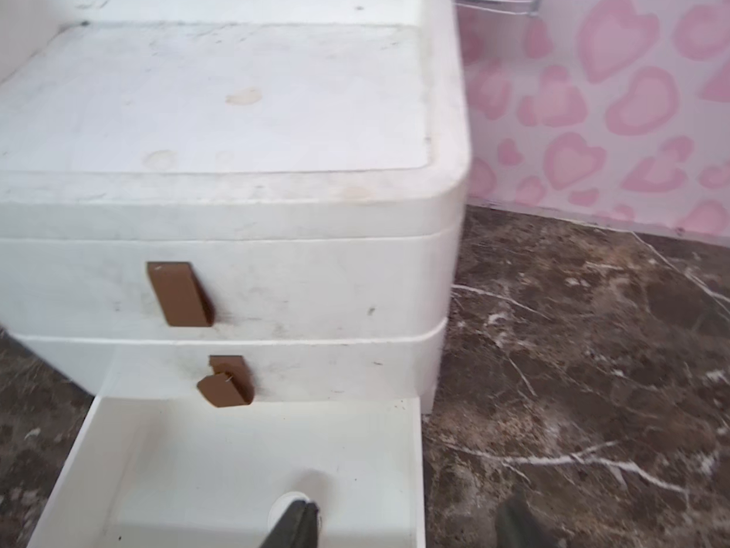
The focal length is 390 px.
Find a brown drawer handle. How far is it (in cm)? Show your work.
Location: (186, 305)
Edges: (168, 262), (194, 326)
Size in pixels = √((194 − 168)² + (326 − 262)²) = 69 px
True size ≈ 3.4 cm
Depth = focal length × true size ÷ size in pixels = 390 × 3.4 ÷ 69 = 19.2 cm
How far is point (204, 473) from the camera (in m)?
0.326
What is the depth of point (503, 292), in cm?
44.6
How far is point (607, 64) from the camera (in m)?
0.416
